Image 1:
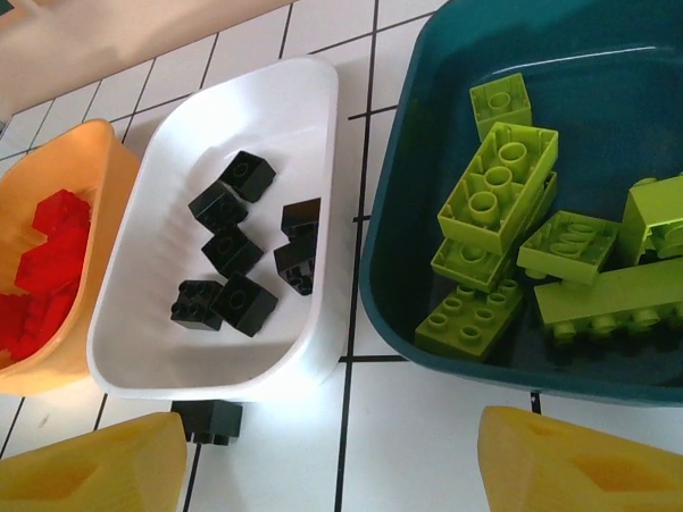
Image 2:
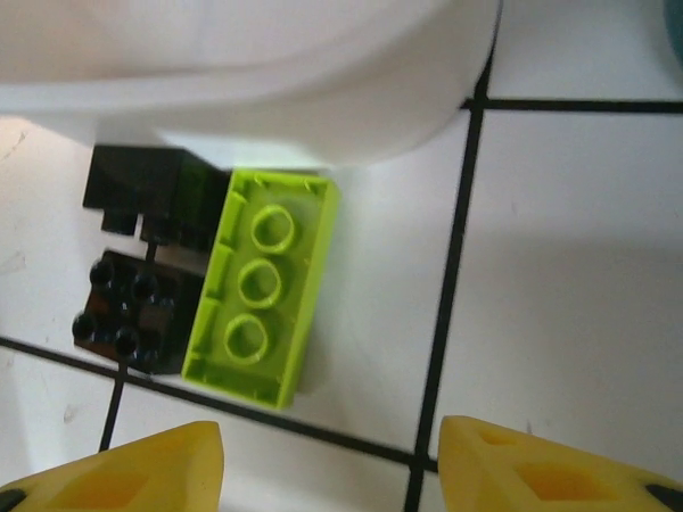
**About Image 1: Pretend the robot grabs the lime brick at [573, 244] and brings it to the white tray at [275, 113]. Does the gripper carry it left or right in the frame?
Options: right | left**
left

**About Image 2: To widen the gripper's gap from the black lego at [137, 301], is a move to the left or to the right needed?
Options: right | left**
right

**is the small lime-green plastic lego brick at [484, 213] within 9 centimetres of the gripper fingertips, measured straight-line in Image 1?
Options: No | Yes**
No

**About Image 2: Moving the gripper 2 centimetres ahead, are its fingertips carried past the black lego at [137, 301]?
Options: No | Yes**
No

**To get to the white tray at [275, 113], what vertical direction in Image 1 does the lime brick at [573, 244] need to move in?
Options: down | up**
up

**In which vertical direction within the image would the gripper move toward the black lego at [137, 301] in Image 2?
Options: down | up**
up

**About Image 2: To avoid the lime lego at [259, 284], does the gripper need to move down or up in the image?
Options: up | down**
down

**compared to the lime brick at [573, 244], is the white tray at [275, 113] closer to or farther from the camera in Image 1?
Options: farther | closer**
farther

